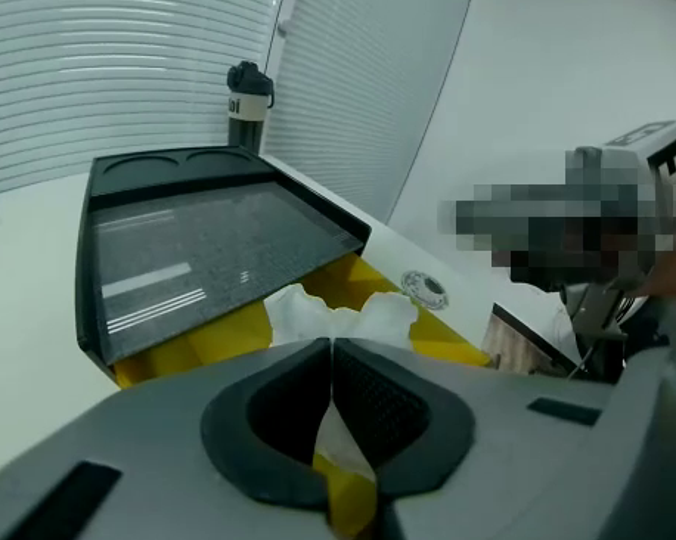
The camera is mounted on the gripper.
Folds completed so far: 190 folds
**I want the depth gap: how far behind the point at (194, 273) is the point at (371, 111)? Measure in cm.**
58.0

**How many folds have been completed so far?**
190 folds

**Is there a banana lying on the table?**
No, there is no banana on the table.

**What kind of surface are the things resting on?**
A white tabletop

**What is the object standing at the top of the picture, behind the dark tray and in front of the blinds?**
Bottle

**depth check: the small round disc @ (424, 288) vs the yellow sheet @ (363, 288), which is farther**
small round disc

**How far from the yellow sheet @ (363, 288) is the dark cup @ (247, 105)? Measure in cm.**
39.3

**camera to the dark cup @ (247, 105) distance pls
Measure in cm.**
32.5

